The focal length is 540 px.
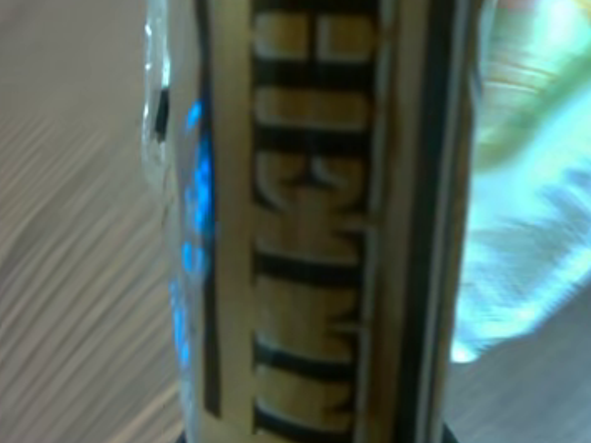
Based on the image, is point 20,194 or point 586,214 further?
point 20,194

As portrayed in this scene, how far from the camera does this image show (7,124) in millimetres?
312

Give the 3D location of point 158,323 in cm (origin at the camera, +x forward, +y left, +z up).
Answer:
(30.1, 7.4, -5.6)

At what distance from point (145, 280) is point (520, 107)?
0.699ft

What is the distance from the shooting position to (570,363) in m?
0.255

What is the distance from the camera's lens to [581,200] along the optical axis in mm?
244

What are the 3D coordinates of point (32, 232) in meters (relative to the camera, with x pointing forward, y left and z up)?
(0.314, 0.150, -0.006)

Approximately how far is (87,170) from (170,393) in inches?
5.18

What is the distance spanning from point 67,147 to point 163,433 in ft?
0.552

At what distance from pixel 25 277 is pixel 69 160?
0.073 meters

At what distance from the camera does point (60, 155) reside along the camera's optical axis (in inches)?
12.06

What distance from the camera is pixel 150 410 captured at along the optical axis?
0.306 m

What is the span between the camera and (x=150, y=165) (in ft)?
0.968

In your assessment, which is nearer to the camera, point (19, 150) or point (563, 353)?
point (563, 353)

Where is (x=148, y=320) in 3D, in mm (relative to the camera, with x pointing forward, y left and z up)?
(302, 80, -54)

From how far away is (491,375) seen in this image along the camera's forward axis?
0.864 feet

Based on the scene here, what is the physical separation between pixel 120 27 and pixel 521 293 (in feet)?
0.817

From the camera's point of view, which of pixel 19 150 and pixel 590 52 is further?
pixel 19 150

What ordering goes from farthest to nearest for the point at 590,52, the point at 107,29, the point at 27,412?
the point at 27,412 → the point at 107,29 → the point at 590,52

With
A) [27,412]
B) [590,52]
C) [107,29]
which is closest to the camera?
[590,52]

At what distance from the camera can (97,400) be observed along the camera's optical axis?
1.028 feet

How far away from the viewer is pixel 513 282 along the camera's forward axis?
0.832 feet

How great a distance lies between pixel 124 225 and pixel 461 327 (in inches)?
7.32
